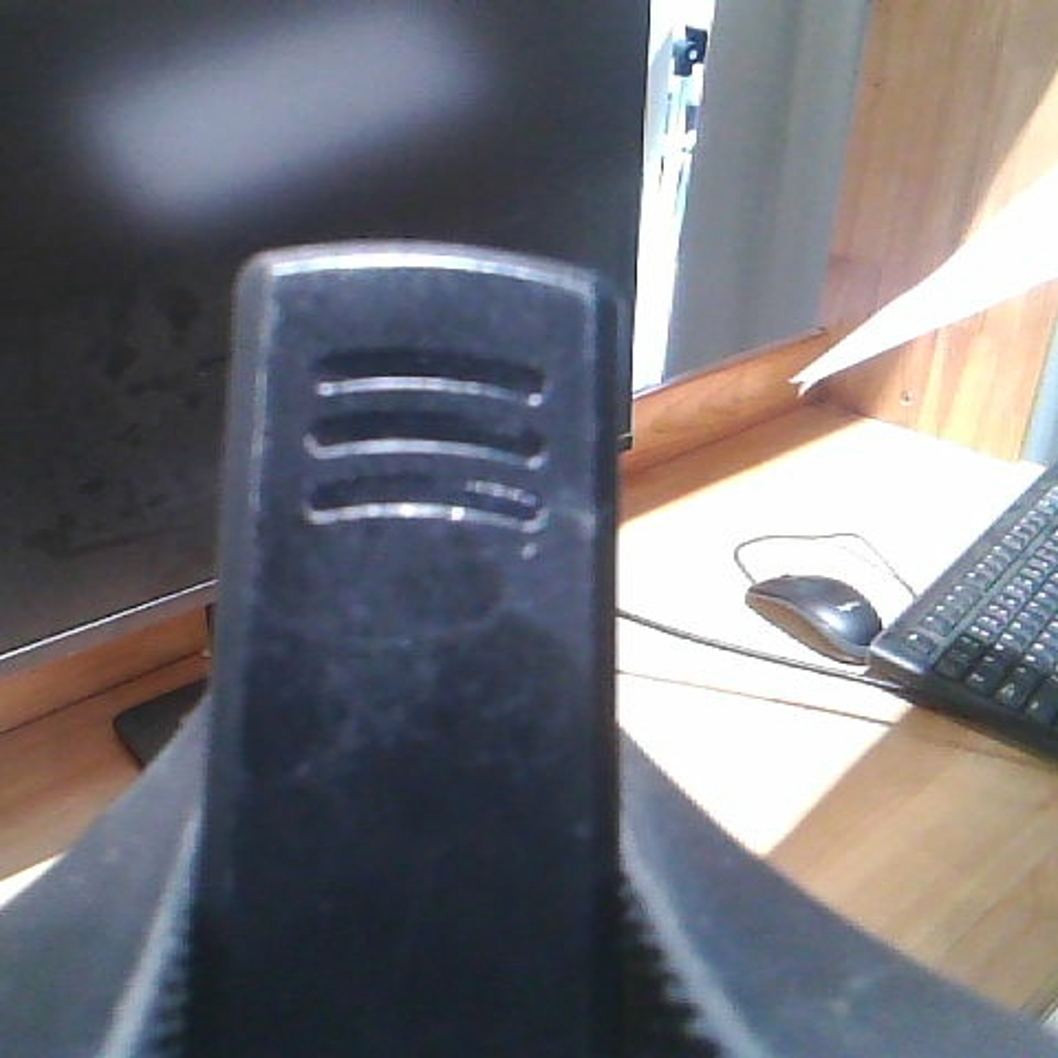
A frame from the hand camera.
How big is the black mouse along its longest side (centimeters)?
around 9.1 centimeters
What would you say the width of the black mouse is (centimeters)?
around 5.4 centimeters
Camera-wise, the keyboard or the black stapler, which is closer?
the black stapler
